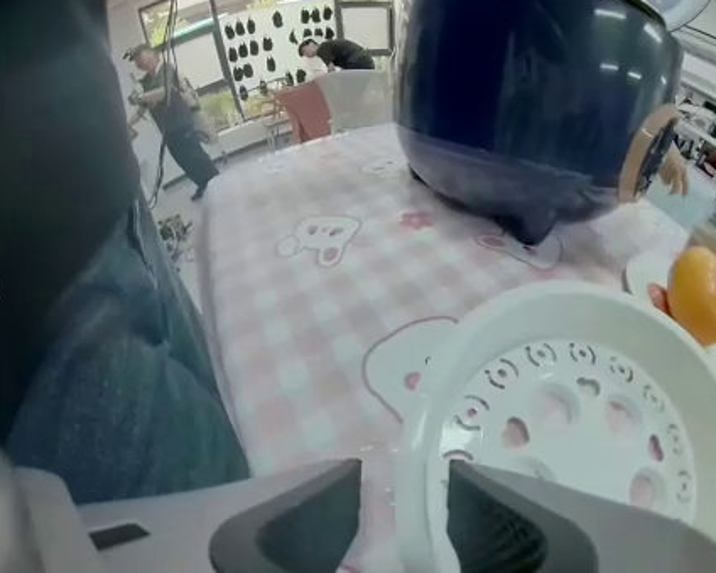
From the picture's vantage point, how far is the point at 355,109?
146.7 cm

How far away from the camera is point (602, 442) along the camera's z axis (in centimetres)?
9.3

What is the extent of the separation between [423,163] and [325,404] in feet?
0.75

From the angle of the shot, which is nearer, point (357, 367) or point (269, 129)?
point (357, 367)

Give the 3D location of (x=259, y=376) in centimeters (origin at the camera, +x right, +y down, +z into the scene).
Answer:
(-7.1, 6.0, 17.1)

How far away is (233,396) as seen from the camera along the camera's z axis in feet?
0.54

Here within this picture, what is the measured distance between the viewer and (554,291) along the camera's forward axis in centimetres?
13.1

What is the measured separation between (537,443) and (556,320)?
0.08m

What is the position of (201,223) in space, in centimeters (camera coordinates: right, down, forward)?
(-24.8, -10.5, 39.2)

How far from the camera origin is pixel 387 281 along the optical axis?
21.1cm

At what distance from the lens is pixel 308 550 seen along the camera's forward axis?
59 mm

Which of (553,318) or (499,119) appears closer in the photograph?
(553,318)

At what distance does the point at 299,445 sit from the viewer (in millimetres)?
133

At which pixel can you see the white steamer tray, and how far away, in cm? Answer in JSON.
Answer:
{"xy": [590, 418], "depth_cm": 10.4}

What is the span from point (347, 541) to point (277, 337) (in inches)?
5.66

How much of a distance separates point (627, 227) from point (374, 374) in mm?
379

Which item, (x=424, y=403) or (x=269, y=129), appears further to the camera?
(x=269, y=129)

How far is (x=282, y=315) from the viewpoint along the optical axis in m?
0.20
